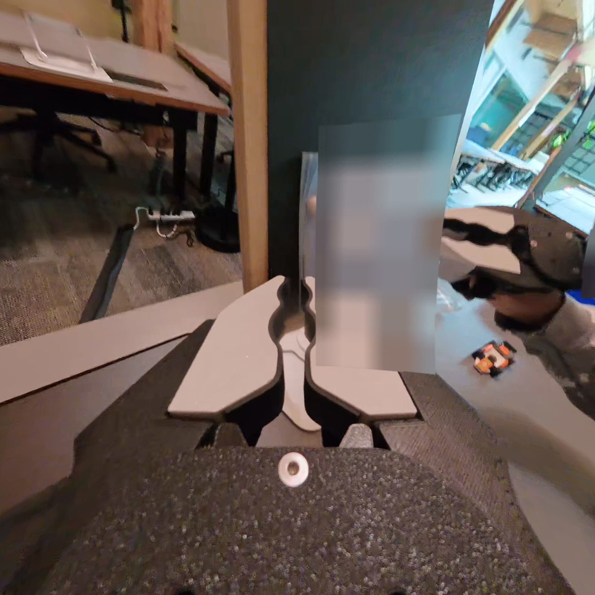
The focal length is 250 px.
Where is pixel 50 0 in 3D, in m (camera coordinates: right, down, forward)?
(-0.810, -0.973, 0.818)

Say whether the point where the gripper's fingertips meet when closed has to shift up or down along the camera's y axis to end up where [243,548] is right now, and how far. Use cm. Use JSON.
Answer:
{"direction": "down", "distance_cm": 4.9}

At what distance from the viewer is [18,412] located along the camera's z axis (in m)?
0.225

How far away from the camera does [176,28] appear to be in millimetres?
4216

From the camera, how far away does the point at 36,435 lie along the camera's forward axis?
21.9cm

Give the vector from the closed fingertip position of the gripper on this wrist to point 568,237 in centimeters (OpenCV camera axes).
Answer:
(26.8, -4.9, 10.2)

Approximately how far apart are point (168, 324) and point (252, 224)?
25.8 cm

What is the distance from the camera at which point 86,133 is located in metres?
1.707

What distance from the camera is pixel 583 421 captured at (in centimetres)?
48.2

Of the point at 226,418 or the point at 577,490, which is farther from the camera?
the point at 577,490

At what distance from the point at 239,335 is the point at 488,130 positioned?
278.75 inches

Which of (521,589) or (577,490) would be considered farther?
(577,490)

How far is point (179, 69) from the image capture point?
55.13 inches

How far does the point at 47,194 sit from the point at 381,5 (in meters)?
1.926

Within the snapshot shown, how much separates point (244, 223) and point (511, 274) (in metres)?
0.246

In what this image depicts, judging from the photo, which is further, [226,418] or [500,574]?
[226,418]

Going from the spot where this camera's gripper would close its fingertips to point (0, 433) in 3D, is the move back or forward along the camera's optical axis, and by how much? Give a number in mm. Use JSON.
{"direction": "forward", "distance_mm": 69}

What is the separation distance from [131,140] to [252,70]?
264.3 cm

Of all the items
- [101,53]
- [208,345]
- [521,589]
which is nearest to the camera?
[521,589]

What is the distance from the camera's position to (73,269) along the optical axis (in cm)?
113.0

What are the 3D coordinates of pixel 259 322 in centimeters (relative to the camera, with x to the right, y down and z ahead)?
(-1.4, 0.9, 9.3)

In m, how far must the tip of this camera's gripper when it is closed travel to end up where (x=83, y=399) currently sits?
0.259

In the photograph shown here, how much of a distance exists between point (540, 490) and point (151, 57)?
2180 mm

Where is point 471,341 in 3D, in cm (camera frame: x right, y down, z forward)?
(37.6, 9.5, 53.9)

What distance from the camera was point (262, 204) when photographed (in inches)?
5.18

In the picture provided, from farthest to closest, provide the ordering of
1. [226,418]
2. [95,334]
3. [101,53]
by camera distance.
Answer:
[101,53]
[95,334]
[226,418]

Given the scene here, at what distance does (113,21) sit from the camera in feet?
7.741
